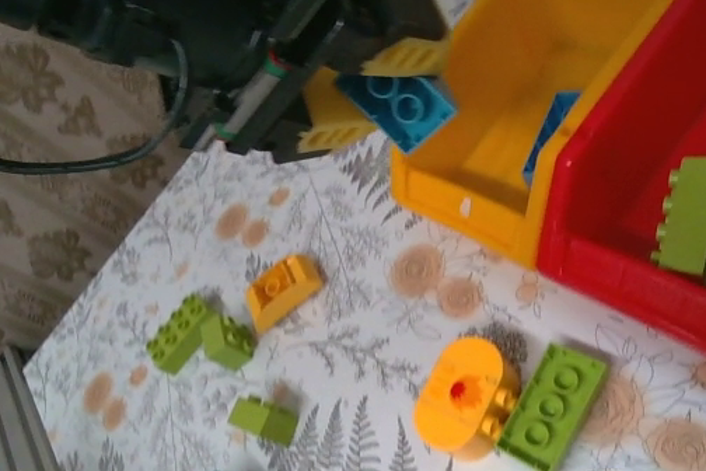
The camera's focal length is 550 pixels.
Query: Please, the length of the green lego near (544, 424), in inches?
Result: 2.5in
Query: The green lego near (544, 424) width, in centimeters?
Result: 3.3cm
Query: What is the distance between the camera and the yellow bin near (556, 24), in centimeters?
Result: 37.4cm
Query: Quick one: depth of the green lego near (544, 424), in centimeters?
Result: 27.9cm
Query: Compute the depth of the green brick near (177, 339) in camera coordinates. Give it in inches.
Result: 17.7in
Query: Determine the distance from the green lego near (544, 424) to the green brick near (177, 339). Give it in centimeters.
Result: 29.8cm
